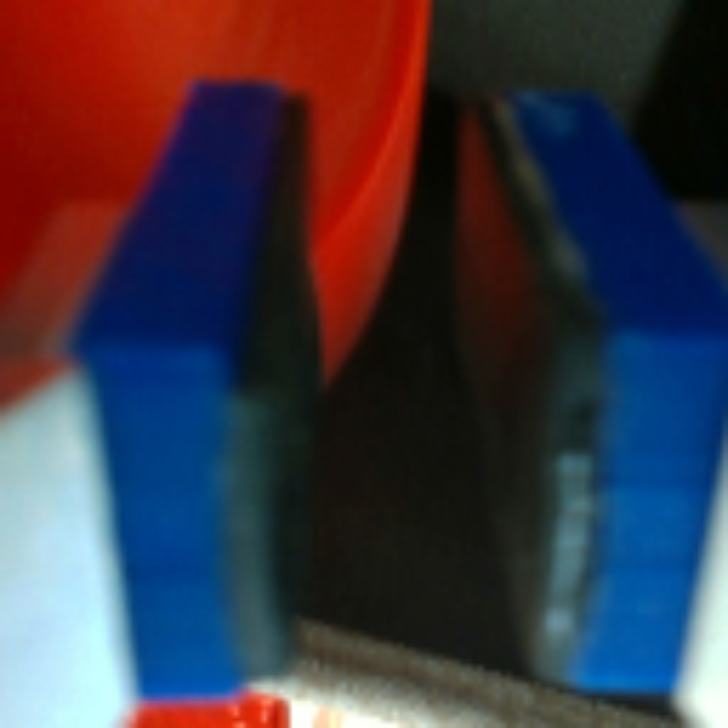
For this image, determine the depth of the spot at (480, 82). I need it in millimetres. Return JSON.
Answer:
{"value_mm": 267}
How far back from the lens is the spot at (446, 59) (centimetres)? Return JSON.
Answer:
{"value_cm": 26.4}
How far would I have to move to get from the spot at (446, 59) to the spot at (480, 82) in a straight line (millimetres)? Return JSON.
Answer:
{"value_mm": 15}
